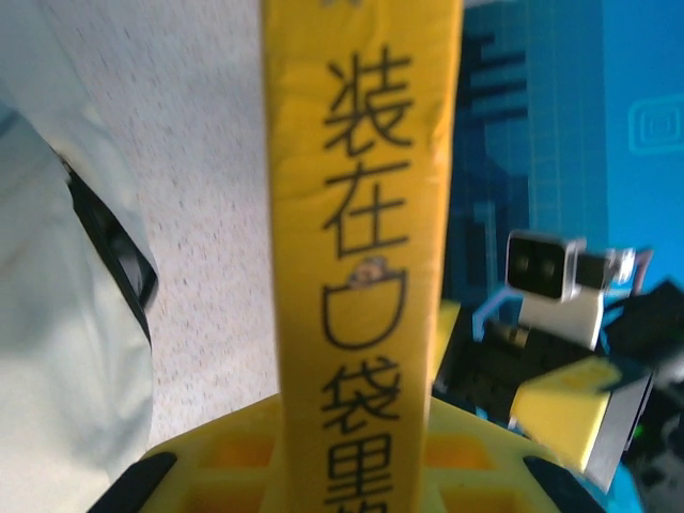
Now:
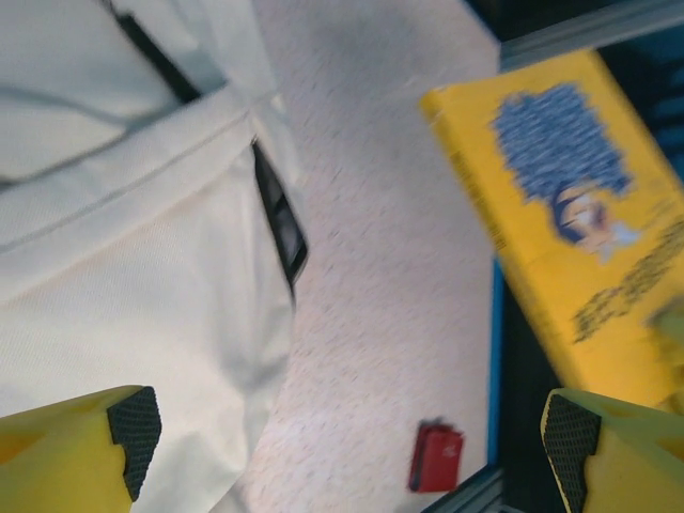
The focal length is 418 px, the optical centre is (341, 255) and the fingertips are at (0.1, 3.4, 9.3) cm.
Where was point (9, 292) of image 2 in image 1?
out of view
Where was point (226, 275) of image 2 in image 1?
[59, 345]
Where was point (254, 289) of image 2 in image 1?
[98, 342]
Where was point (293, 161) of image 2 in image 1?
[125, 184]
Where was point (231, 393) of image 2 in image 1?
[90, 476]
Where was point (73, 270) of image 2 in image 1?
out of view
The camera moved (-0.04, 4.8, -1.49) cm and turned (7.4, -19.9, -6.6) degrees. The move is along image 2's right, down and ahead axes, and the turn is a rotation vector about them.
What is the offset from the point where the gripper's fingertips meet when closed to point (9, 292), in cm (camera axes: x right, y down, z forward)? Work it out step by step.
Same point in image 1: out of view, so can't triangulate
Depth by eye ≈ 16.6 cm
Right of the camera ≈ -13.4 cm
Down from the camera ≈ 1.5 cm
Offset = (right, down, depth) − fingertips = (-13.4, 1.5, 16.6) − (0.1, 3.4, 9.3) = (-13.5, -1.9, 7.3) cm
If I closed now, would that point be between the fingertips? no
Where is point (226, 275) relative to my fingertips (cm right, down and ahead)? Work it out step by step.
Same point in image 1: (59, 345)
Lens distortion: small
Corrected for the turn = (59, 345) rotated by (-7.4, 19.9, 6.6) degrees = (221, 364)
Disparity in y = 364 − 275 = 89 px
Pixels from centre = 364 − 255 = 109 px
Depth = (focal length × move down − pixels from centre × move ahead) / disparity = (418 × 4.8 − 109 × (-1.49)) / 89 = (2006.4 − (-162.41)) / 89 = 2168.81 / 89 = 24.4 cm
Right of the camera = (x − centre x) × depth / focal length = (226 − 341) × 24.4 / 418 = -6.7 cm
Down from the camera = (y − centre y) × depth / focal length = (275 − 255) × 24.4 / 418 = 1.2 cm
Offset = (right, down, depth) − fingertips = (-6.7, 1.2, 24.4) − (0.1, 3.4, 9.3) = (-6.8, -2.2, 15.1) cm
If I closed now, would that point be between the fingertips? no
